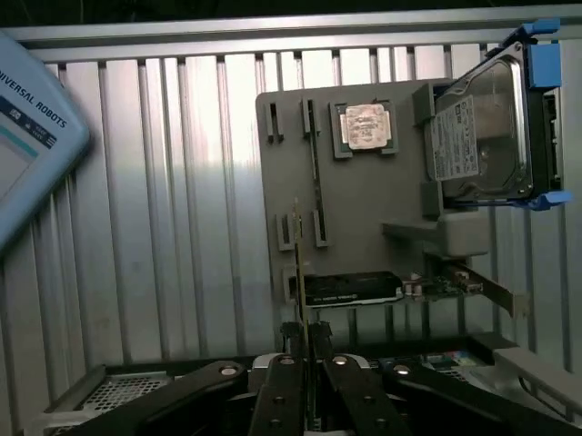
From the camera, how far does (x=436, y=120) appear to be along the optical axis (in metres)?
0.33

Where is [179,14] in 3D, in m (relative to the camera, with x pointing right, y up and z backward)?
(-0.360, 0.677, -1.155)

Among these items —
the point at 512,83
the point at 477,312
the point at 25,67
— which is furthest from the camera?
the point at 477,312

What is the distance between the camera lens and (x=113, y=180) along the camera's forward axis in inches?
14.33

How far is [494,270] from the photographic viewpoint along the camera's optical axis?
0.39 m

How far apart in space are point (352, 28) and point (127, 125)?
0.25 meters

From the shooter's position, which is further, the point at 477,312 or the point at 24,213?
the point at 477,312

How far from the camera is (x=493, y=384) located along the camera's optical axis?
0.30m

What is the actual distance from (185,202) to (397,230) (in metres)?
0.21

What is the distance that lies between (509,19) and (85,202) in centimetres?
48.4

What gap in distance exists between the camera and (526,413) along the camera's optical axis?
0.261 ft

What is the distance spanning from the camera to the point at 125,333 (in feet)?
1.20

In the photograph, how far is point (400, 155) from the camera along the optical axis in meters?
0.37

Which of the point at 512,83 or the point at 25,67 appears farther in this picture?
the point at 25,67

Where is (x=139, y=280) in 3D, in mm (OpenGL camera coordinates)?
(-154, -59, -366)

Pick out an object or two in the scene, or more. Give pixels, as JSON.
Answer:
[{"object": "ram", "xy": [297, 264]}]

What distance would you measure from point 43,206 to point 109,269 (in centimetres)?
9.2

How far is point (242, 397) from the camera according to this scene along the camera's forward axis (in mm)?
97
